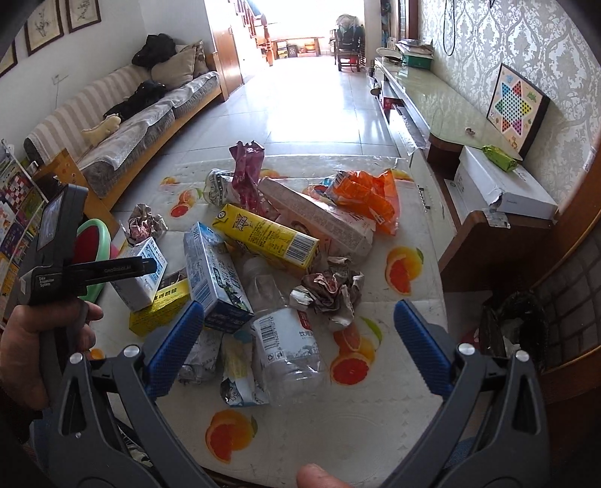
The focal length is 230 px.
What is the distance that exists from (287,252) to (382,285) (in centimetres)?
12.4

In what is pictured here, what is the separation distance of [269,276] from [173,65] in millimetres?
2277

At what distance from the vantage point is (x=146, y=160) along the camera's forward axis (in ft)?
3.925

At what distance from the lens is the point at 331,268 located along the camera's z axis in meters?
0.256

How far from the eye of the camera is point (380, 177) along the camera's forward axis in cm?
33.1

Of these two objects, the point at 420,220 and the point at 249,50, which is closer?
the point at 420,220

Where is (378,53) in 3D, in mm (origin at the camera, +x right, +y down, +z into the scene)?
(630, -1437, 1323)

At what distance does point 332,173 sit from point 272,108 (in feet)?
5.528

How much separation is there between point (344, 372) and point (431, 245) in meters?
0.206

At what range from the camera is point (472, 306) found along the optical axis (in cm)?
60.1

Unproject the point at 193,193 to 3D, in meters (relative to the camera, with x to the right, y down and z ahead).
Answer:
(-0.207, -0.083, 0.416)

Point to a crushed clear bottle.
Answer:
(286, 349)

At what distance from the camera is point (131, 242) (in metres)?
0.311

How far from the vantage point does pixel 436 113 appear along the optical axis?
2.203 feet

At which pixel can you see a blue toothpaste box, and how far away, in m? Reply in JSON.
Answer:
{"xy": [214, 274], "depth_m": 0.214}

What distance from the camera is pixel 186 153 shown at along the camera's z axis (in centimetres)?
143.2

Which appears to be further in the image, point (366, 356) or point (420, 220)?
point (420, 220)

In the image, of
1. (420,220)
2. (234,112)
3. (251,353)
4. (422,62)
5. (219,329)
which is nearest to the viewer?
(219,329)

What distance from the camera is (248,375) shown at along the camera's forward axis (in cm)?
19.4
